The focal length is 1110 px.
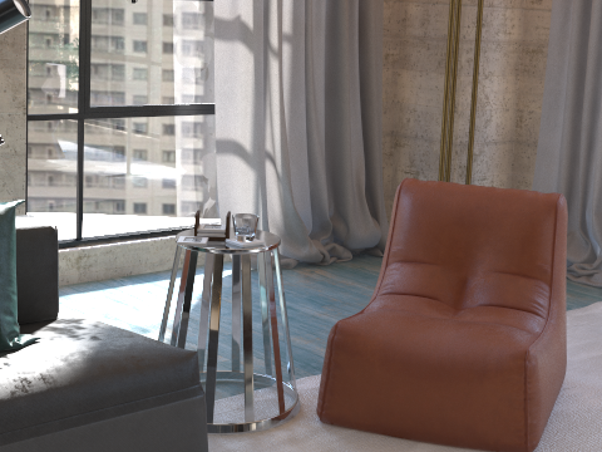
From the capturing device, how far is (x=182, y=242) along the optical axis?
12.3ft

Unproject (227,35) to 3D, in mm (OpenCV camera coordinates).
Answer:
(-373, -971, 5703)

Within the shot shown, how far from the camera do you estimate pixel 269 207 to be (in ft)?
19.7

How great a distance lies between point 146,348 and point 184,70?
8.68 ft

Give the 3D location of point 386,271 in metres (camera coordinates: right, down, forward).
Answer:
(0.33, 0.18, 4.30)

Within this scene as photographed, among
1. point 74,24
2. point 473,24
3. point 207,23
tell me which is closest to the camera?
point 74,24

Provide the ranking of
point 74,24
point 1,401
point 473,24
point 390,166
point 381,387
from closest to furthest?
point 1,401
point 381,387
point 74,24
point 473,24
point 390,166

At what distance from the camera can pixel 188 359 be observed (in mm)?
3456

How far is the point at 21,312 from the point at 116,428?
0.58m

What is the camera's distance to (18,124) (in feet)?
17.1

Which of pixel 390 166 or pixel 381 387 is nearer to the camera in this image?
pixel 381 387

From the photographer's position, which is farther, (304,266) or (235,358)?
(304,266)

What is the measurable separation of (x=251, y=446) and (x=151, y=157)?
8.05 ft

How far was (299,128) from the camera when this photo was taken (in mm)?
5969

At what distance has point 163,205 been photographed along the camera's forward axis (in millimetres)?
5890

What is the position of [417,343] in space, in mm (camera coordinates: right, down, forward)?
(390, 394, 3738)

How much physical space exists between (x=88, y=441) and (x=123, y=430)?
0.11 m

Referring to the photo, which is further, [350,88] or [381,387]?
[350,88]

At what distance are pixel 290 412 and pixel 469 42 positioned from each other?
3.10 metres

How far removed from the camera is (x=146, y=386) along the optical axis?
334cm

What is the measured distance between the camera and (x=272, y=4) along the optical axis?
5.73m

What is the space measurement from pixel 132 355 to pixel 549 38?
3.71m

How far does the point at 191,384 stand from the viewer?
3445mm
